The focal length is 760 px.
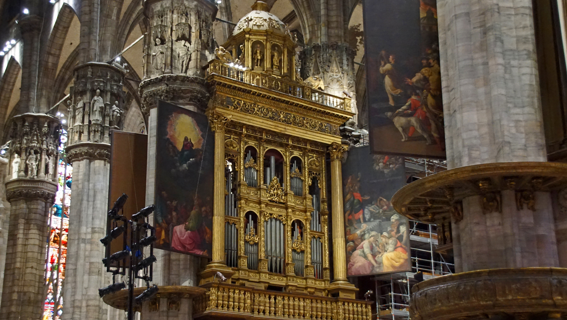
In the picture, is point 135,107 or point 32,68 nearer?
point 32,68

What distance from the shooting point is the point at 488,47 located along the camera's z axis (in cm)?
974

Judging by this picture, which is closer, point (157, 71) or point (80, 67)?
point (157, 71)

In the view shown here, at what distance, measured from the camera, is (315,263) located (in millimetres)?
18498

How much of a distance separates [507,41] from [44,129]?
64.7 ft

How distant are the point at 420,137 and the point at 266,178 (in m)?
8.16

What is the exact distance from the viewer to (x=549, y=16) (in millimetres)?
10184

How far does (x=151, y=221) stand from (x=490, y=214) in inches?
349

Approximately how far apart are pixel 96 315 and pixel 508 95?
47.2 feet

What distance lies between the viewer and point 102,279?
20910mm

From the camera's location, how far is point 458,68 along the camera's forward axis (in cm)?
988

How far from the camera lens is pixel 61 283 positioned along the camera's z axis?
29054 millimetres

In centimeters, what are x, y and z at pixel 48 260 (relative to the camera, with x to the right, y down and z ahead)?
(-900, 384, 2921)

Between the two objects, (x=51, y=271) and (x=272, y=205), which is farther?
(x=51, y=271)

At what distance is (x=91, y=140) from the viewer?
22.1 metres

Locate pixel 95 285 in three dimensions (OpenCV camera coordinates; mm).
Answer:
(-5146, 3414, 20817)

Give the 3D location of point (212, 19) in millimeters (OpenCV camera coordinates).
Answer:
(-1786, -3508, 19050)

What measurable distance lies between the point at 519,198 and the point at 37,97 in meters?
20.7

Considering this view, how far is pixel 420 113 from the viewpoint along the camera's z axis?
10748mm

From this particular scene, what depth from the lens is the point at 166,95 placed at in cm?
1757

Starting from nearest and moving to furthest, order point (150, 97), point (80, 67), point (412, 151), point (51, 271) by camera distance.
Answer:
point (412, 151)
point (150, 97)
point (80, 67)
point (51, 271)

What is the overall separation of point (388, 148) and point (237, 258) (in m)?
7.37

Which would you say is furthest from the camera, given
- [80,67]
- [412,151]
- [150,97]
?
[80,67]
